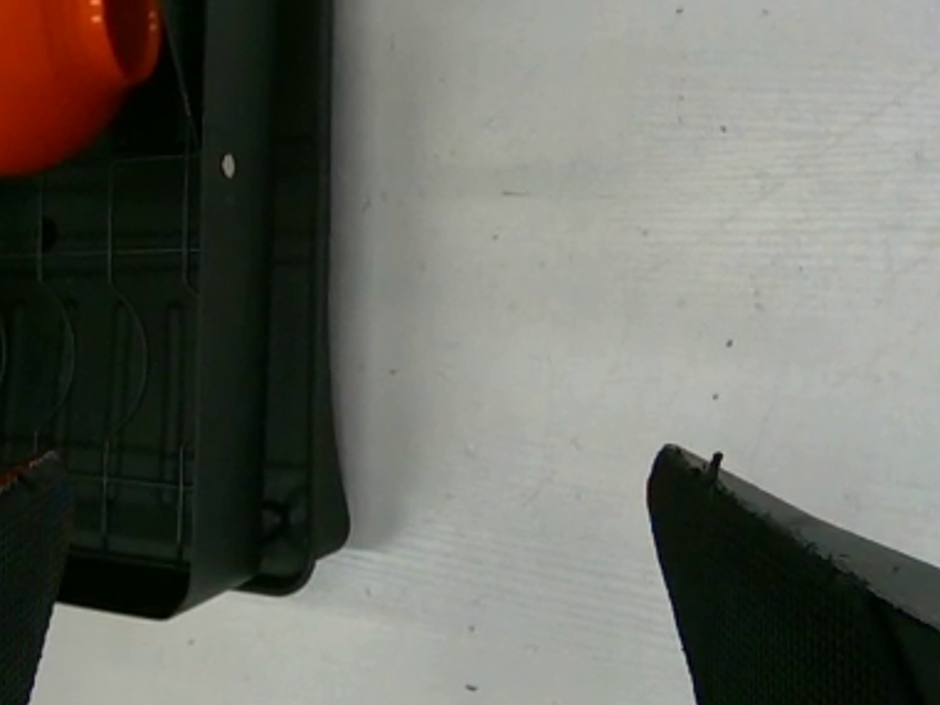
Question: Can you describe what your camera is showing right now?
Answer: A dark rack holding a shiny orange object stands on a pale, speckled surface, with the dark tips of a gripper at the lower edges of the view.

Question: From the fingertips, how far forward (along the gripper axis) is the rack at [277, 92]? (in cm)
Answer: roughly 20.4cm

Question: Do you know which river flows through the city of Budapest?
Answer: The Danube flows through Budapest.

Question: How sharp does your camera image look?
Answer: Slightly soft and grainy.

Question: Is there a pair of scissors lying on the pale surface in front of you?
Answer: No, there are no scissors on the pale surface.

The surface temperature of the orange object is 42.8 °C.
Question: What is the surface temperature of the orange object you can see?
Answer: The orange object's surface temperature is 42.8 °C.

